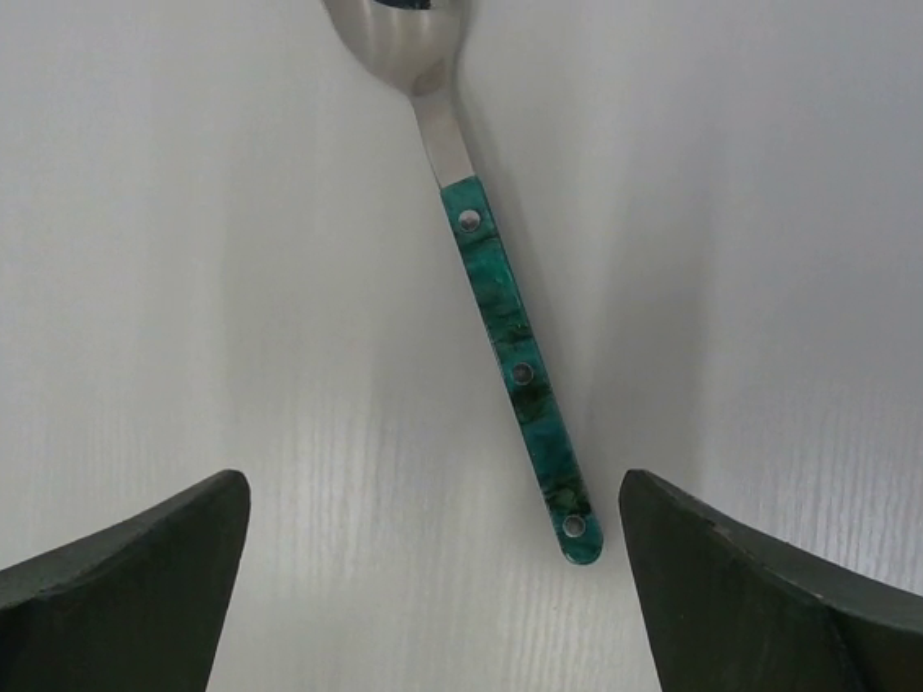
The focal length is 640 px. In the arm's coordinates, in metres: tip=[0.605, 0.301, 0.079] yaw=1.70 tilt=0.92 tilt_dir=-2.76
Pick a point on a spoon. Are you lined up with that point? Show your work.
Spoon: at (406, 41)
Where the gripper would land if lowered vertically: (483, 464)
Gap right in the picture ~ -0.018 m
Gap up in the picture ~ 0.123 m
Picture right, in the arm's axes = (cos(yaw), sin(yaw)) = (cos(1.70), sin(1.70)) = (-0.129, 0.992)
Picture up, in the arm's axes = (-sin(yaw), cos(yaw)) = (-0.992, -0.129)
Move = gap right * picture right + gap up * picture up = -0.018 * (-0.129, 0.992) + 0.123 * (-0.992, -0.129) = (-0.120, -0.034) m
Target = tip + move = (0.605, 0.301) + (-0.120, -0.034) = (0.485, 0.267) m
Distance to move = sqrt((-0.120)**2 + (-0.034)**2) = 0.125 m
Lined up (within 0.02 m)? 0.125 >= 0.02, so no
